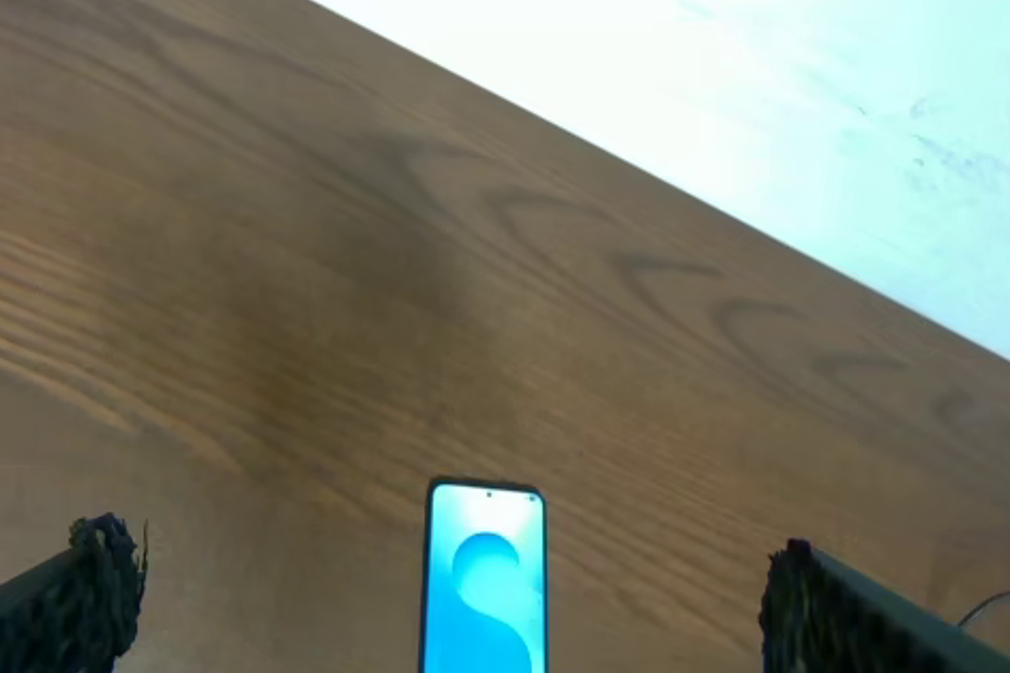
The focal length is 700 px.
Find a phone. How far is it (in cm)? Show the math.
Pixel: (481, 646)
Endpoints: (423, 601), (545, 601)
Span in the image = 545 - 423 = 122 px
Actual span ≈ 7.4 cm
Depth = focal length × actual span / span in the image = 700 × 7.4 / 122 = 42.5 cm
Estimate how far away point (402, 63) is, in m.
0.542
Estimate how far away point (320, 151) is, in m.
0.485
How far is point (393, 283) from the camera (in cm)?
46.5
